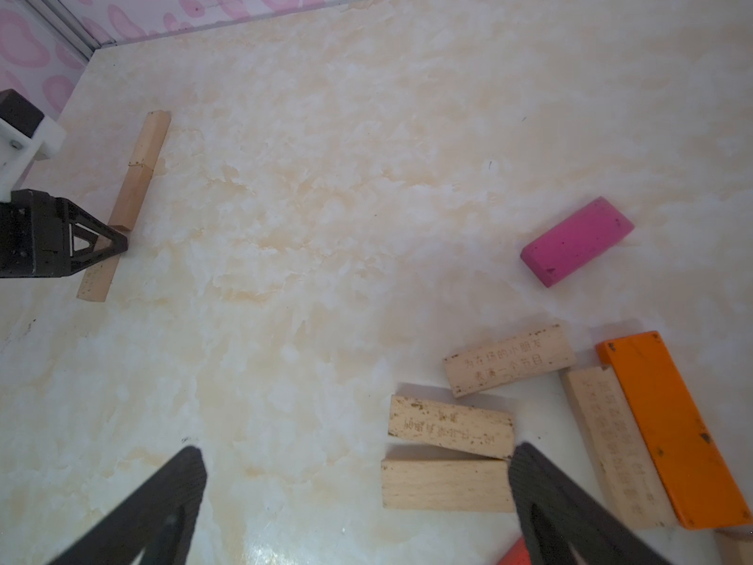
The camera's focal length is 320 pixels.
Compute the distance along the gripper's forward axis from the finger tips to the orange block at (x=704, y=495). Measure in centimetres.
Approx. 3.5 cm.
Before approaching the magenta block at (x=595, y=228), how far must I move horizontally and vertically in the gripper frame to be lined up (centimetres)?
Right by 15.9 cm; up by 2.5 cm.
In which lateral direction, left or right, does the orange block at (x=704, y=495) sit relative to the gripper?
Right.
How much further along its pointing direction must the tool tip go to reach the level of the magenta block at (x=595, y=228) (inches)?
Approx. 5.5 in.
